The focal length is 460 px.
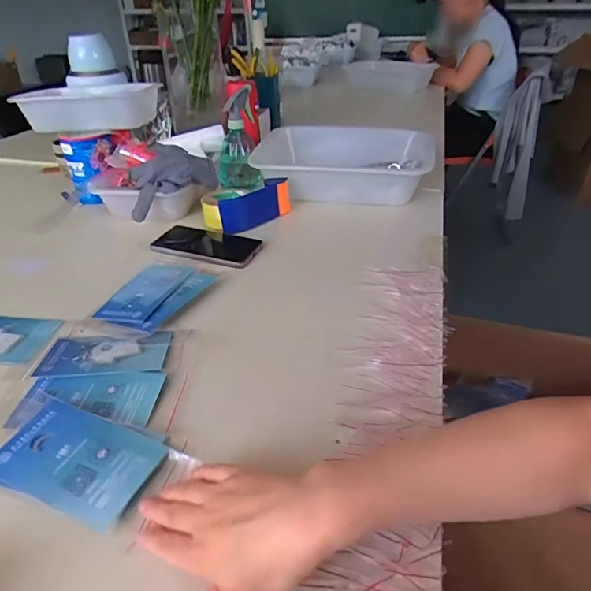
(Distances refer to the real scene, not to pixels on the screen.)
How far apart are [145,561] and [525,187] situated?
7.760 feet

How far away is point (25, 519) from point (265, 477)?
192 millimetres

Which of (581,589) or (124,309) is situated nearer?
(124,309)

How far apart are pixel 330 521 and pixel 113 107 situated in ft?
2.751

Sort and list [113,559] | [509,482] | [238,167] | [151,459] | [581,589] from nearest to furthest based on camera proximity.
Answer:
1. [509,482]
2. [113,559]
3. [151,459]
4. [581,589]
5. [238,167]

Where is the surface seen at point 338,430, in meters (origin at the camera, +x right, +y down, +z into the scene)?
(0.039, 0.124, 0.420)

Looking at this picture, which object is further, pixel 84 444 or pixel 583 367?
pixel 583 367

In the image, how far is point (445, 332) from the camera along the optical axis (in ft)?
1.767

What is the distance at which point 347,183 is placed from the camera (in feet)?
2.674

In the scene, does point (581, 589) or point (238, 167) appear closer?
point (581, 589)

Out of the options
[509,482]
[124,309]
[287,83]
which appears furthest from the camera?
[287,83]

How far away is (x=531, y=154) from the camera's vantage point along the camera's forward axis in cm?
213.1

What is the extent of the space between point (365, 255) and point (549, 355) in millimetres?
590

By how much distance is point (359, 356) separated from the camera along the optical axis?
1.619ft

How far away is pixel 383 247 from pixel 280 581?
74.5cm

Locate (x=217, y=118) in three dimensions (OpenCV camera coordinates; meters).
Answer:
(-0.168, -0.382, 0.987)

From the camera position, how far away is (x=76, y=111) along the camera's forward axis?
856mm

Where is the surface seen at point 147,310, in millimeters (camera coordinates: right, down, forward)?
(-186, 18, 575)

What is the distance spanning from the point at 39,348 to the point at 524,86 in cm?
210.7

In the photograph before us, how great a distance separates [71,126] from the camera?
88.0 cm

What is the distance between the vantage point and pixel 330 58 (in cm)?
231.6

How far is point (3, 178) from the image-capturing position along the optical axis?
3.552 feet

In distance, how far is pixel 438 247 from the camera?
0.698 metres
